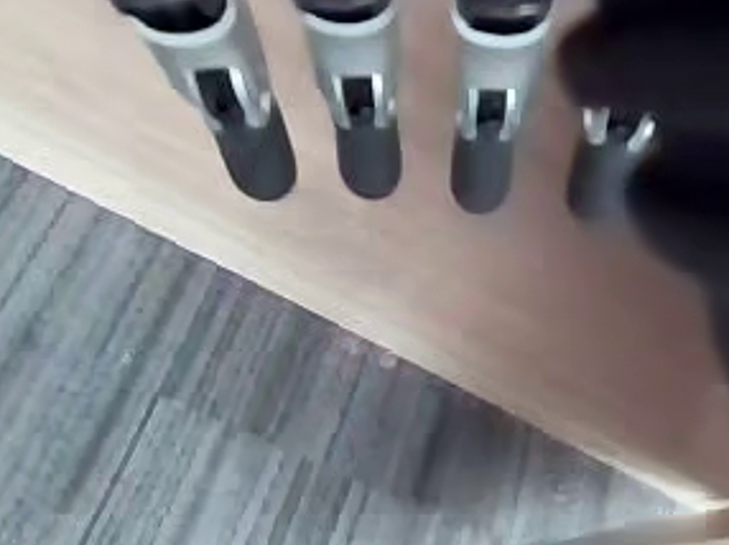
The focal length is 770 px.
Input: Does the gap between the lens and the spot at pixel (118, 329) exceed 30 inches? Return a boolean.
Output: false
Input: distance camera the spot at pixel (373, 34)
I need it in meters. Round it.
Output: roughly 0.13 meters
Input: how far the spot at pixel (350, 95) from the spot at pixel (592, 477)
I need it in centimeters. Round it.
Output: roughly 63 centimeters
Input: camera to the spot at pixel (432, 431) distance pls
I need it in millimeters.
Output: roughly 652 millimeters
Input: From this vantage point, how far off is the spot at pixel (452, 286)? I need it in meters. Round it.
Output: roughly 0.64 meters
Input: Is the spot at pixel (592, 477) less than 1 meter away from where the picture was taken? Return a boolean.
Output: true
